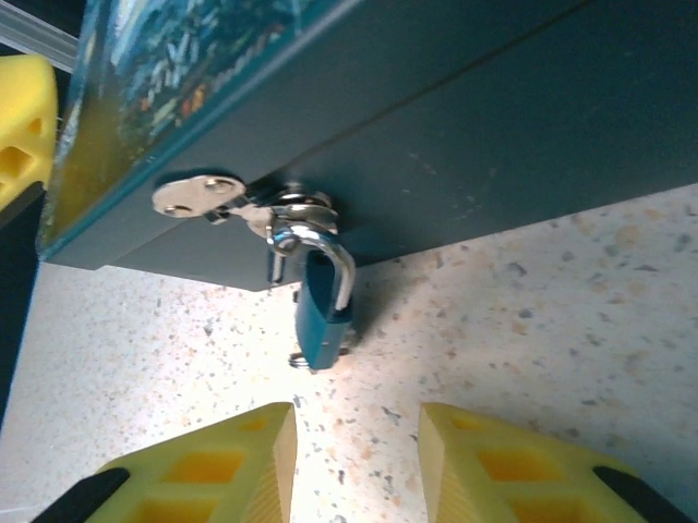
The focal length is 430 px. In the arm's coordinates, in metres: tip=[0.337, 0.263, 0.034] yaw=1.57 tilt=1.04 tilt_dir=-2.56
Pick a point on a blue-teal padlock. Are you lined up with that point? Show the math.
Blue-teal padlock: at (320, 313)
Where the gripper would land if lowered vertically: (420, 422)
Offset right in the image ≈ -0.006 m
Offset up in the image ≈ 0.025 m
Image right, in the arm's axes = (cos(yaw), sin(yaw)) = (cos(1.57), sin(1.57)) = (0.001, 1.000)
Image up, in the arm's axes = (-sin(yaw), cos(yaw)) = (-1.000, 0.001)
Move = offset right * image right + offset up * image up = -0.006 * (0.001, 1.000) + 0.025 * (-1.000, 0.001) = (-0.025, -0.006) m
Goal = tip + move = (0.337, 0.263) + (-0.025, -0.006) = (0.312, 0.257) m
Distance to move = sqrt((-0.025)^2 + (-0.006)^2) = 0.026 m
Lined up (within 0.02 m)? 0.026 >= 0.02, so no
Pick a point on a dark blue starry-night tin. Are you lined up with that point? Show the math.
Dark blue starry-night tin: at (491, 98)
Where the gripper would land if lowered vertically: (420, 422)
Offset right in the image ≈ 0.051 m
Offset up in the image ≈ 0.040 m
Image right, in the arm's axes = (cos(yaw), sin(yaw)) = (cos(1.57), sin(1.57)) = (0.001, 1.000)
Image up, in the arm's axes = (-sin(yaw), cos(yaw)) = (-1.000, 0.001)
Move = offset right * image right + offset up * image up = 0.051 * (0.001, 1.000) + 0.040 * (-1.000, 0.001) = (-0.040, 0.051) m
Goal = tip + move = (0.337, 0.263) + (-0.040, 0.051) = (0.297, 0.314) m
Distance to move = sqrt((-0.040)^2 + 0.051^2) = 0.065 m
Lined up (within 0.02 m)? 0.065 >= 0.02, so no
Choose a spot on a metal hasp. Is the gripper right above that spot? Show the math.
Metal hasp: at (196, 196)
Where the gripper would land if lowered vertically: (420, 422)
Offset right in the image ≈ 0.006 m, ignoring height (the point only appears left of the landing spot because of the viewpoint)
Offset up in the image ≈ 0.037 m
Image right, in the arm's axes = (cos(yaw), sin(yaw)) = (cos(1.57), sin(1.57)) = (0.001, 1.000)
Image up, in the arm's axes = (-sin(yaw), cos(yaw)) = (-1.000, 0.001)
Move = offset right * image right + offset up * image up = 0.006 * (0.001, 1.000) + 0.037 * (-1.000, 0.001) = (-0.037, 0.006) m
Goal = tip + move = (0.337, 0.263) + (-0.037, 0.006) = (0.300, 0.269) m
Distance to move = sqrt((-0.037)^2 + 0.006^2) = 0.037 m
Lined up (within 0.02 m)? 0.037 >= 0.02, so no
